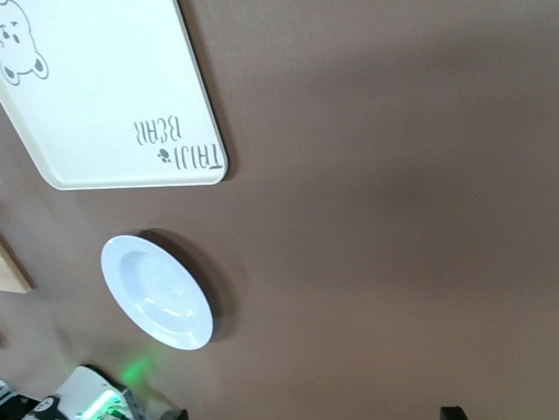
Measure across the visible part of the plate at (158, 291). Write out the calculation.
Real span ≈ 21.8 cm
Edges: (107, 242), (207, 342)
Span in the image = √((207 - 107)² + (342 - 242)²) = 141 px
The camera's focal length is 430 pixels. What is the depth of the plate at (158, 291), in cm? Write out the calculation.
Distance from the camera = focal length · real span / span in the image = 430 · 21.8 / 141 = 66.5 cm
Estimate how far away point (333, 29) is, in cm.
38.3
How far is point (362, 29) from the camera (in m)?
0.373
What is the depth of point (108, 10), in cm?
46.8
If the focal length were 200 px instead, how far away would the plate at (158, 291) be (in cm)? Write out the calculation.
Distance from the camera = focal length · real span / span in the image = 200 · 21.8 / 141 = 30.9 cm
